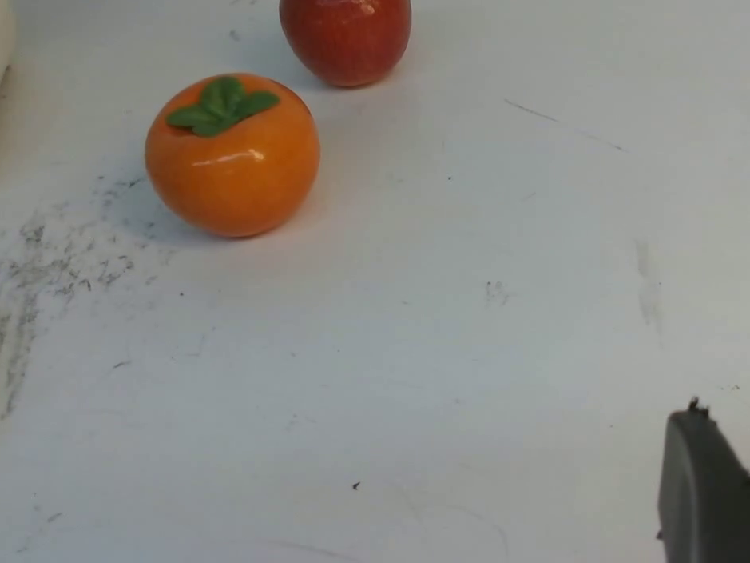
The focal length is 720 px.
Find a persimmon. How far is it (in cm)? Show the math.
Position in the image: (232, 154)
Edge pixels: (158, 115), (309, 190)
Apparent size = sqrt((309 - 158)**2 + (190 - 115)**2) = 169 px
Real size ~ 8.0 cm
Distance from the camera = focal length * real size / apparent size = 720 * 8.0 / 169 = 34.1 cm
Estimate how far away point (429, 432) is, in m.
0.27
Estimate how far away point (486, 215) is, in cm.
36.1
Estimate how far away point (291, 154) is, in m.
0.34
